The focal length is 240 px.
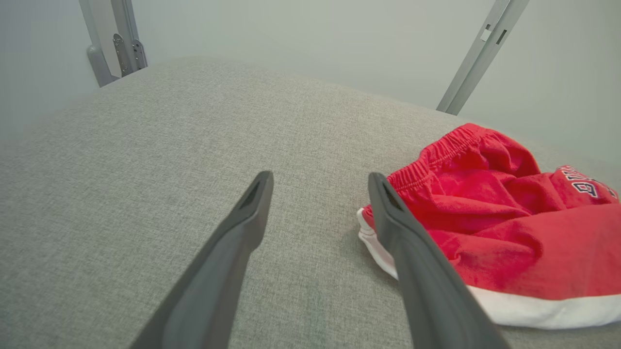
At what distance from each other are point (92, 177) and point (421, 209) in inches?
9.97

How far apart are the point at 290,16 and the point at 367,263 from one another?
666 millimetres

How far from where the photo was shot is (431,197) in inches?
6.34

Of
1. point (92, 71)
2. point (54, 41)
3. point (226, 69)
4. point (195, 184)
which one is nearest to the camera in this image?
point (195, 184)

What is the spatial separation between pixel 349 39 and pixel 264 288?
2.171 ft

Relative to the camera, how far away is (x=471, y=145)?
0.629ft

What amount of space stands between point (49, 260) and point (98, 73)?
2.507 ft

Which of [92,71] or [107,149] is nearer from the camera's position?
[107,149]

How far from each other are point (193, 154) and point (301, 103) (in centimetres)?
16.2

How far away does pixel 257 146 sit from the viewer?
238mm

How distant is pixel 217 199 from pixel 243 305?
0.080 meters

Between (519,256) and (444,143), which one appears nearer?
(519,256)

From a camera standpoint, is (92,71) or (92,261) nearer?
(92,261)

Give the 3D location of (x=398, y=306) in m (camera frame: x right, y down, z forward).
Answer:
(0.058, 0.092, 0.153)

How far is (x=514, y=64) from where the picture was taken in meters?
0.606

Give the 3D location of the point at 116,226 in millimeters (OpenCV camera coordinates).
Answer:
(-133, 41, 157)

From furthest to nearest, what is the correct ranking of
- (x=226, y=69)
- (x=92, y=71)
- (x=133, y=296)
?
(x=92, y=71) → (x=226, y=69) → (x=133, y=296)

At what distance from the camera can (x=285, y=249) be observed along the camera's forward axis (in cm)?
16.7

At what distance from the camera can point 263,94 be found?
32.5 centimetres

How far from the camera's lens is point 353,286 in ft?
0.516

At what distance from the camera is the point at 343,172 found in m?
0.231

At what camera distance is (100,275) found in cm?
13.5

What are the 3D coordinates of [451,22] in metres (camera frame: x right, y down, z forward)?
(0.353, -0.360, 0.573)
